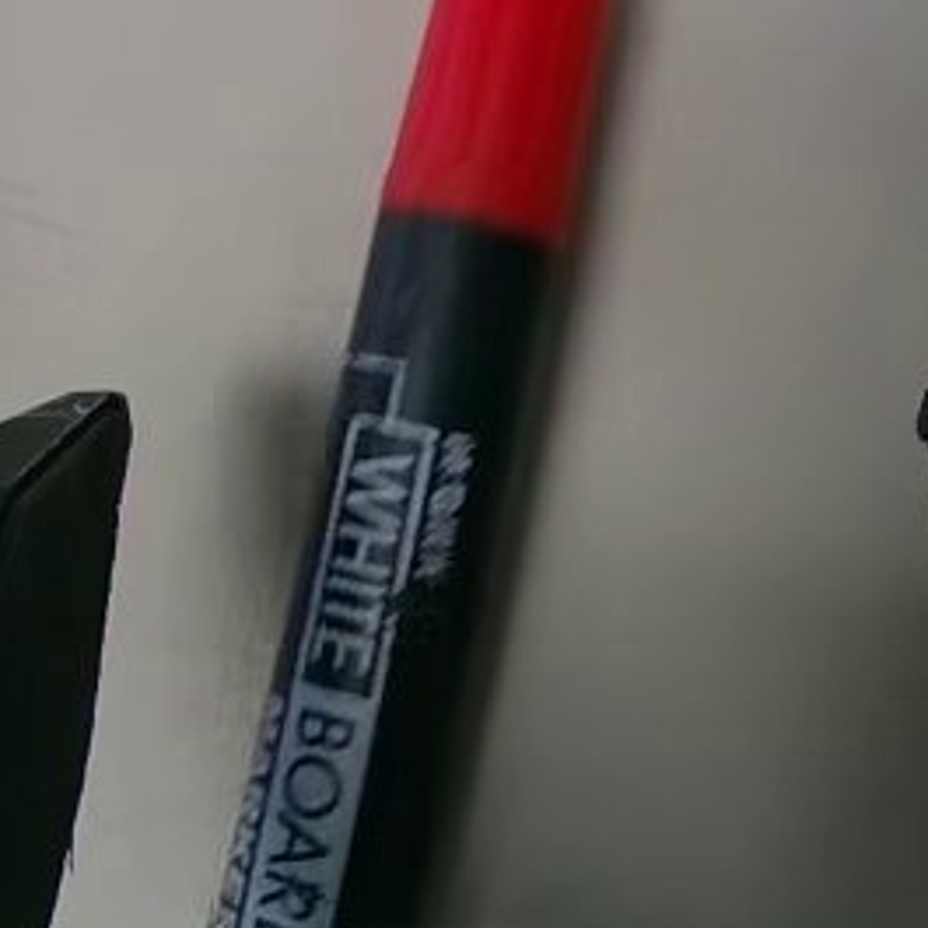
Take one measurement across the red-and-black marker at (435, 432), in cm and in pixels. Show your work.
Actual span: about 1.7 cm
Edges: (336, 409), (513, 451)
Span in the image = sqrt((513 - 336)^2 + (451 - 409)^2) = 182 px
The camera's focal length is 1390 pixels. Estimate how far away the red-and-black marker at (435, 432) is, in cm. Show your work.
Depth = focal length * actual span / span in the image = 1390 * 1.7 / 182 = 13.0 cm
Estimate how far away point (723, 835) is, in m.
0.14
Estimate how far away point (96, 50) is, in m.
0.16
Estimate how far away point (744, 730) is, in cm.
13.5
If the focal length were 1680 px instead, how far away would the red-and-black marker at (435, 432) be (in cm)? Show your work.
Depth = focal length * actual span / span in the image = 1680 * 1.7 / 182 = 15.7 cm
